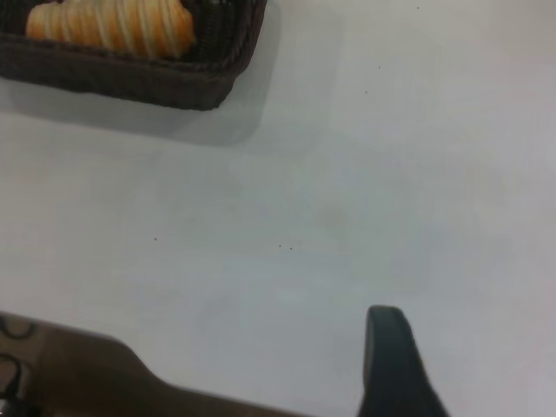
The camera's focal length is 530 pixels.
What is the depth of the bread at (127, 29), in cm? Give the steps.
Physical span: about 15.5 cm
Edge pixels: (26, 29), (193, 29)
Span in pixels = 193 - 26 = 167 px
Depth = focal length * physical span / span in pixels = 530 * 15.5 / 167 = 49.2 cm
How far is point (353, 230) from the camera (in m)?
0.47
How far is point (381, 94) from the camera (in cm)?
53.7
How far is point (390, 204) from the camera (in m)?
0.48
